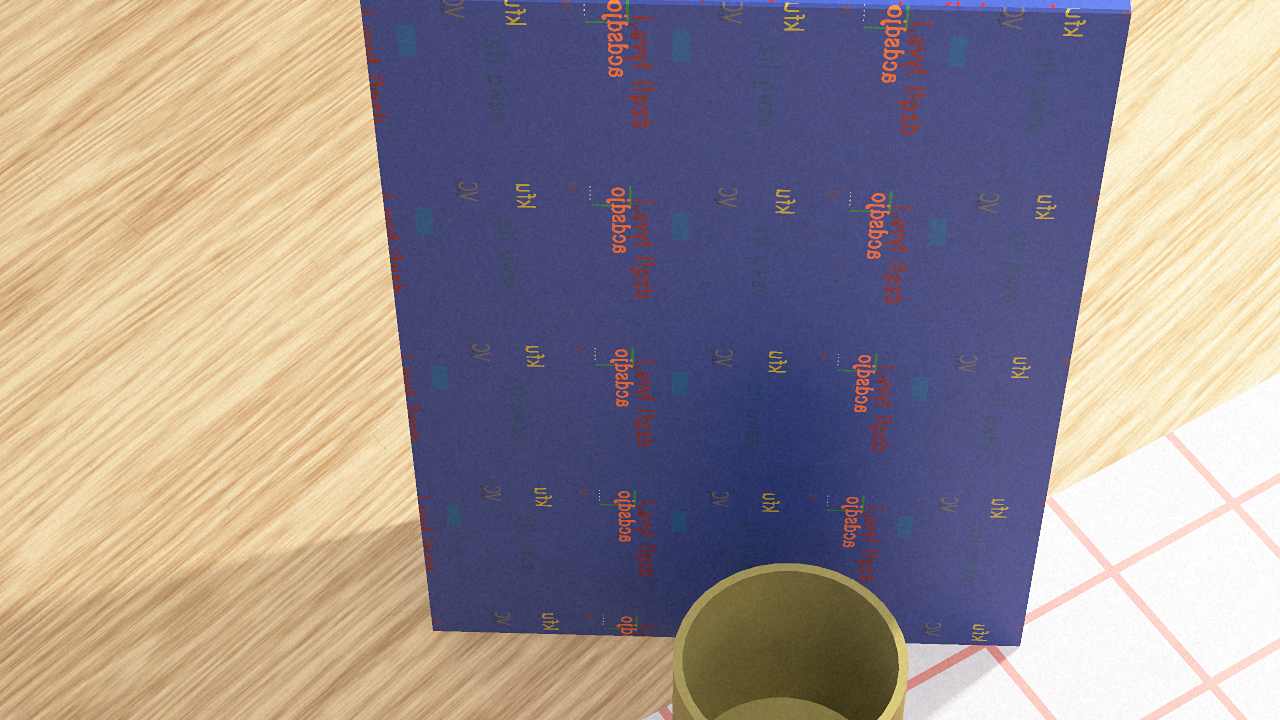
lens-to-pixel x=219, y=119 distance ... 1148 mm
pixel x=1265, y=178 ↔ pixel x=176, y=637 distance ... 451 mm
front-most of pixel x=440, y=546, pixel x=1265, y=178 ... pixel x=440, y=546
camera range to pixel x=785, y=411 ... 892 mm
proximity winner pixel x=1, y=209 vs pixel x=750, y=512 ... pixel x=750, y=512
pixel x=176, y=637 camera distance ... 999 mm
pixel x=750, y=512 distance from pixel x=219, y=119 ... 327 mm
